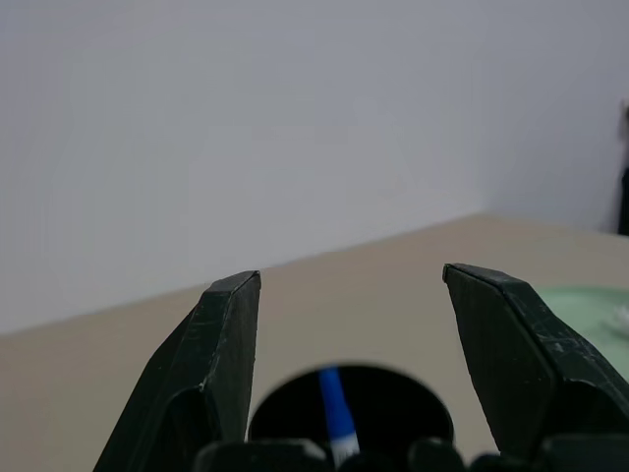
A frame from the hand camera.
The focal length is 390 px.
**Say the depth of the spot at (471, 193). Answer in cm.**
~85.0 centimetres

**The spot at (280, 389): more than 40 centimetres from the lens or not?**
nope

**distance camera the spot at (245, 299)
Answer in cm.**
~8.6 centimetres

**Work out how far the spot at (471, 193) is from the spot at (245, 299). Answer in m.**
~0.852 metres

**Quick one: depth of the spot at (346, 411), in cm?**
~21.8 centimetres

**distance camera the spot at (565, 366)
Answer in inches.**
~2.4 inches

